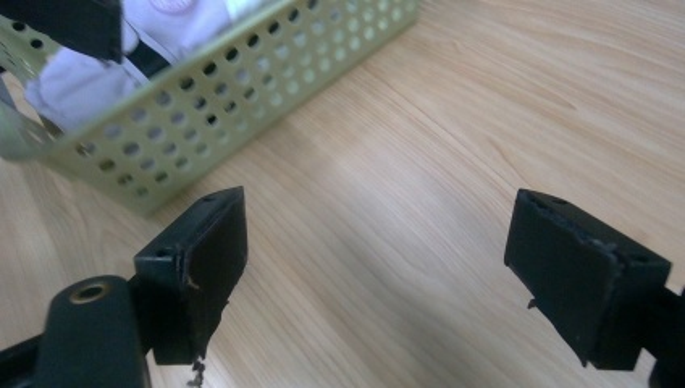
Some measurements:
Query: Farther one, the point at (x=574, y=160) or the point at (x=425, y=343)? Answer in a sentence.
Result: That's the point at (x=574, y=160).
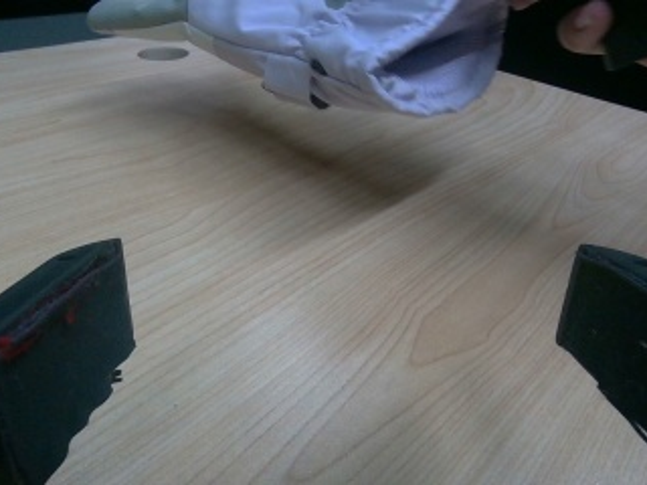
Query: Farther one, the point at (x=332, y=336) or the point at (x=633, y=168)? Answer in a sentence.
Result: That's the point at (x=633, y=168).
